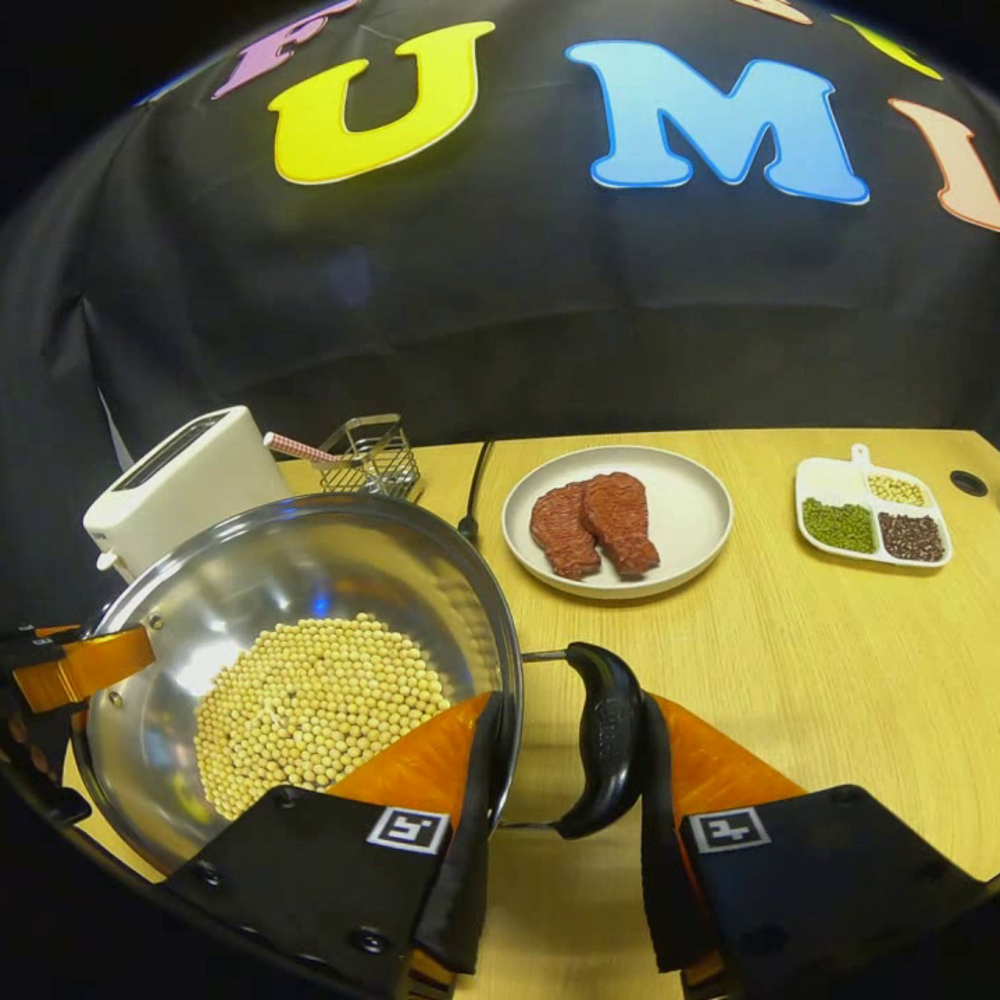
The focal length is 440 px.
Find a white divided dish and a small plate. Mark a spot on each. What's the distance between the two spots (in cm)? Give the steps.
White divided dish: at (831, 481), depth ≈ 41.3 cm
Small plate: at (689, 497), depth ≈ 42.8 cm
Difference across the image ≈ 16.1 cm
Depth difference = 42.8 − 41.3 = 1.5 cm
Straight-line distance = √(difference across the image² + depth difference²) = √(16.1² + 1.5²) = 16.2 cm
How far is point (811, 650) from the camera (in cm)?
27.5
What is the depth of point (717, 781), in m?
0.081
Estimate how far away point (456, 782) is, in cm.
8.5
